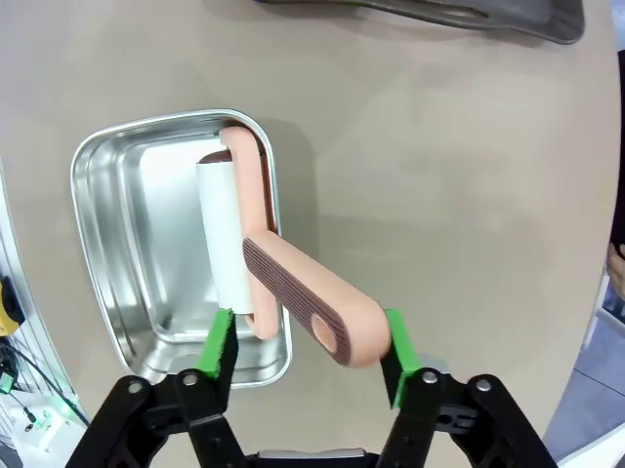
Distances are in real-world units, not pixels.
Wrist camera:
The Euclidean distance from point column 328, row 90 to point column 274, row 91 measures 1.5 inches.
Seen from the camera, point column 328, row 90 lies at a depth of 9.1 inches.
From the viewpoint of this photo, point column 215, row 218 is 8.0 inches away.
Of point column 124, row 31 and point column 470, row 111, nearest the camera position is point column 124, row 31.
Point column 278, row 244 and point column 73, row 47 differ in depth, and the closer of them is point column 278, row 244.
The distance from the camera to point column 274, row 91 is 9.0 inches.
